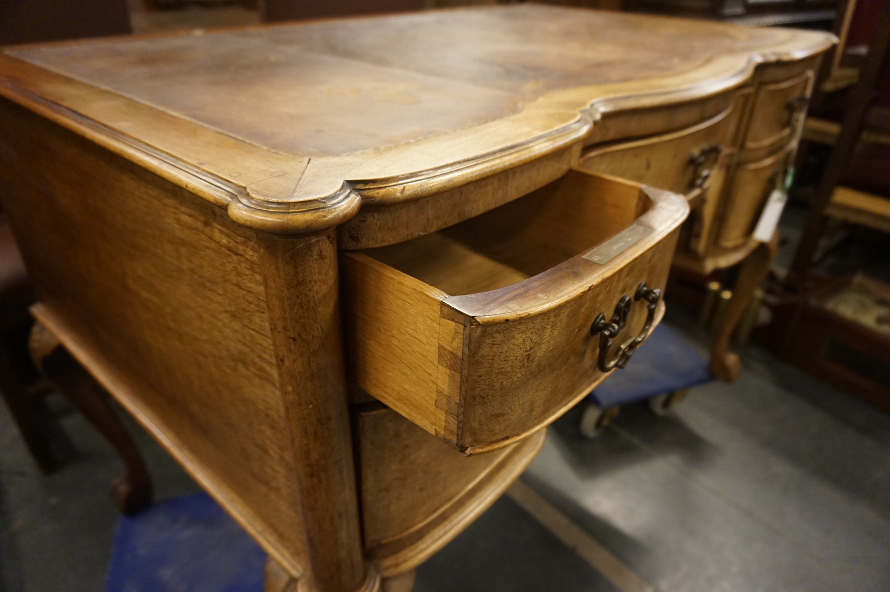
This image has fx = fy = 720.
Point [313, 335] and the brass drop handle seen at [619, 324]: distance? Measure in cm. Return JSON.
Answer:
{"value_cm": 26.5}
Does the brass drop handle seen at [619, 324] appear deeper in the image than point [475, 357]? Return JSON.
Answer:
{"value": true}
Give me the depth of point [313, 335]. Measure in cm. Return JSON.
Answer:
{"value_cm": 58.4}
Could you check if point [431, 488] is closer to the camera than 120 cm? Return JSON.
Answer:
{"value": true}
